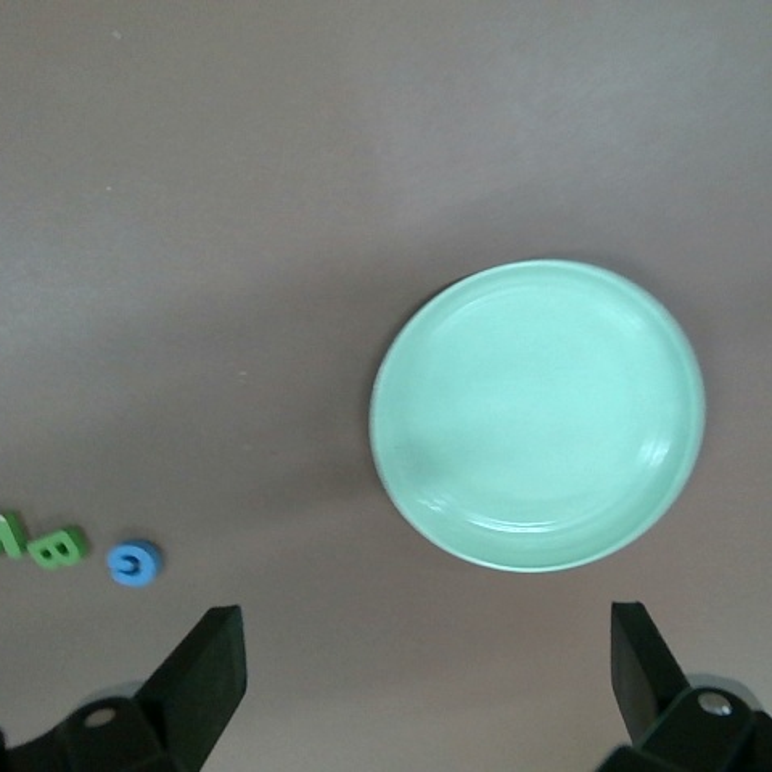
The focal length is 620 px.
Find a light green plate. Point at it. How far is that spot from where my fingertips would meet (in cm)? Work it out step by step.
Where the fingertips would meet: at (427, 615), depth ≈ 16.4 cm
Light green plate: at (537, 398), depth ≈ 39.1 cm
Ahead = object depth - fingertip depth = 39.1 - 16.4 = 22.7 cm
Right of the fingertips ≈ 5.4 cm
Down from the fingertips ≈ -5.4 cm
Distance = √(ahead² + right² + down²) = √(22.7² + 5.4² + (-5.4)²) = 24.0 cm
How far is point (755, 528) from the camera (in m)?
0.424
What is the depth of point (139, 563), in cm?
42.3
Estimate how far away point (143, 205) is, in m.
0.358
